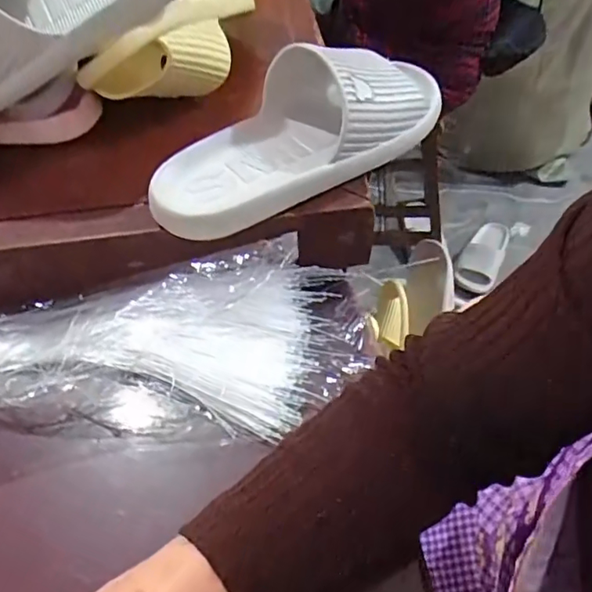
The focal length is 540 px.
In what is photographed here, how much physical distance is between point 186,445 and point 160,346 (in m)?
0.08

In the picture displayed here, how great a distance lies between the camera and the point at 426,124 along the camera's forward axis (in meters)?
0.44

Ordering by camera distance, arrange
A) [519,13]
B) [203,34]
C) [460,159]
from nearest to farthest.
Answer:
[203,34] < [519,13] < [460,159]

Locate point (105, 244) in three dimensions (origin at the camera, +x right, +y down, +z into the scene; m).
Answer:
(-0.142, -0.038, 0.404)

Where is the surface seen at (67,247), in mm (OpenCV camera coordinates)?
(-169, -36, 403)

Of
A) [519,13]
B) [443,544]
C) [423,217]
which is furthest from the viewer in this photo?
[423,217]

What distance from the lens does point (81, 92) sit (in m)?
0.46

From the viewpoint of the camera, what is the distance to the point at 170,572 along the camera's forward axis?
9.41 inches

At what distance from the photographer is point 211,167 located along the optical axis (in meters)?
0.41

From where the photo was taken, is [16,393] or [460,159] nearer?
[16,393]

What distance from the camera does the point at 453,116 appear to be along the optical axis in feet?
4.21

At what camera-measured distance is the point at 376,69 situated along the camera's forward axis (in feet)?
1.40

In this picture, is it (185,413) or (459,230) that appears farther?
(459,230)

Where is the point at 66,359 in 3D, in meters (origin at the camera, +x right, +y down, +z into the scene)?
(-0.170, 0.047, 0.403)

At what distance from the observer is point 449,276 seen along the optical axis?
124.8 centimetres

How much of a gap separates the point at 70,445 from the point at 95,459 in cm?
2.2

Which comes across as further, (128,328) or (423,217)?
(423,217)

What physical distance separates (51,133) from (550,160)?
5.513 feet

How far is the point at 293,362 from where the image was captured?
0.40 metres

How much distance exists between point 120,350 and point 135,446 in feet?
0.24

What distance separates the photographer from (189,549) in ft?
0.81

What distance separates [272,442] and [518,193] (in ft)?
5.19

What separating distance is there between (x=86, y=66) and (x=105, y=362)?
0.812 feet
